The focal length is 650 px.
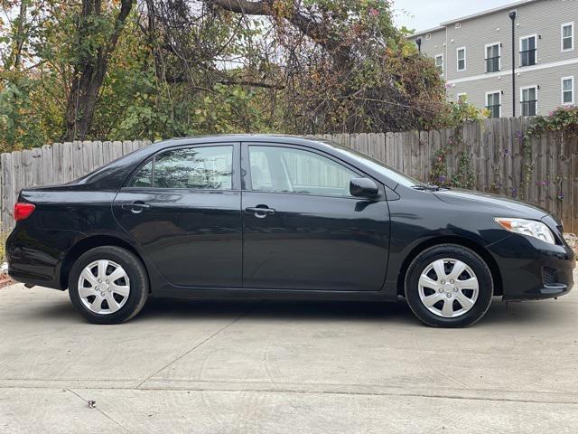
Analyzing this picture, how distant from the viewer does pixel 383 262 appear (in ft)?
18.1

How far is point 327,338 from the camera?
528cm

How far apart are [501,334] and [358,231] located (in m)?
1.45

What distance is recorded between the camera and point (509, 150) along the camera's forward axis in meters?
10.5

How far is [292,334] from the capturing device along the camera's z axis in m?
5.44

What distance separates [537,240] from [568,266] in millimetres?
366

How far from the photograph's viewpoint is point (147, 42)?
1299cm

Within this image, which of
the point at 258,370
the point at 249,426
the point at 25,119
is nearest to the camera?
the point at 249,426

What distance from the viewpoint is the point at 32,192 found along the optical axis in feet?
20.1

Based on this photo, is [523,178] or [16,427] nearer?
[16,427]

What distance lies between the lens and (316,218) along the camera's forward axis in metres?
5.59

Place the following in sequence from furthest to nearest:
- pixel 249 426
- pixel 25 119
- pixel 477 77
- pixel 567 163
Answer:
1. pixel 477 77
2. pixel 25 119
3. pixel 567 163
4. pixel 249 426

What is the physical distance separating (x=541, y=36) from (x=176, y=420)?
114 feet

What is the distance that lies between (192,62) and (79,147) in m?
3.14

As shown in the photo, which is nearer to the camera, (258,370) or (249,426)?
(249,426)

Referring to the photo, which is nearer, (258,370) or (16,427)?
(16,427)

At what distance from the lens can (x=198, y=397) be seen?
3992 millimetres

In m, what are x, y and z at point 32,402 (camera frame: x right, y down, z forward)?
(-1.56, 1.13, 3.97)

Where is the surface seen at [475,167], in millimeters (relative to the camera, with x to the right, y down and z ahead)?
(3020, -797, 10570)

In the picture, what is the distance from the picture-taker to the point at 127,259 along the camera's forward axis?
5801mm

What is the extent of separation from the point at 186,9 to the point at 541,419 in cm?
1112

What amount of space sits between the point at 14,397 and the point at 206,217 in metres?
2.25

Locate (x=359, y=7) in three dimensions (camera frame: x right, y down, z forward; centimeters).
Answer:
(130, -383, 1195)
